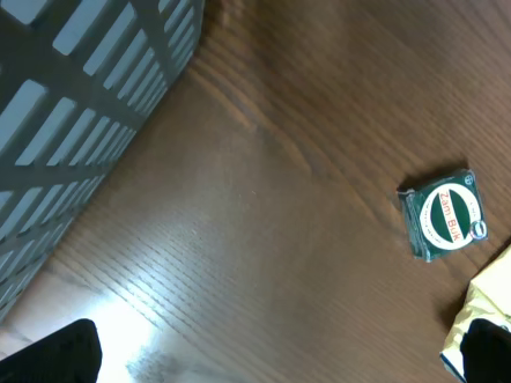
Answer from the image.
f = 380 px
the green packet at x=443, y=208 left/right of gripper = Right
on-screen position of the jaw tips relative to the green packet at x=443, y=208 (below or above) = Below
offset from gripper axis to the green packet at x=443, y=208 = Right: 14 cm; down: 7 cm
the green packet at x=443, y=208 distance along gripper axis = 21 cm
